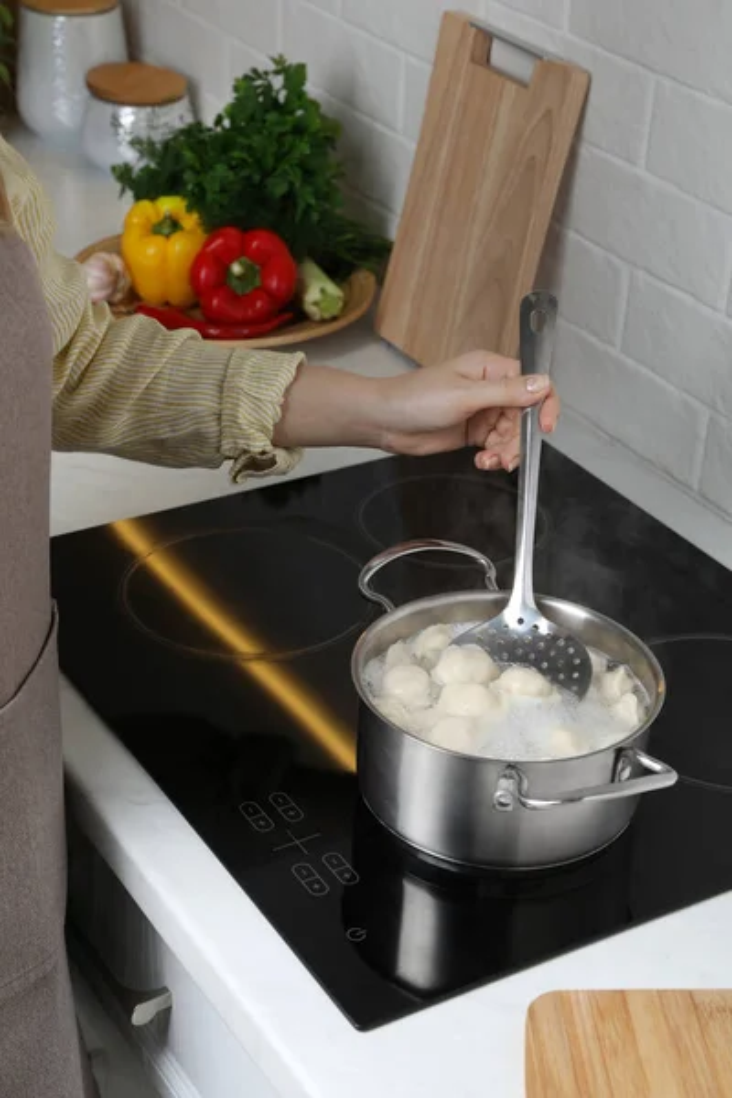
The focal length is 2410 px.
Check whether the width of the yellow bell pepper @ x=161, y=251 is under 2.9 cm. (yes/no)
no

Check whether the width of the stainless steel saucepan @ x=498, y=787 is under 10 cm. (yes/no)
no

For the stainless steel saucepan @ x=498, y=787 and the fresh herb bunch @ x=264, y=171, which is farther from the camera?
The fresh herb bunch is further.

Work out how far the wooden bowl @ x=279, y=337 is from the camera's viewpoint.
Looks like 209.7 cm.

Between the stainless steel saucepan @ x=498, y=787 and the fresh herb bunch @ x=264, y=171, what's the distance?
My estimate is 83.0 cm.

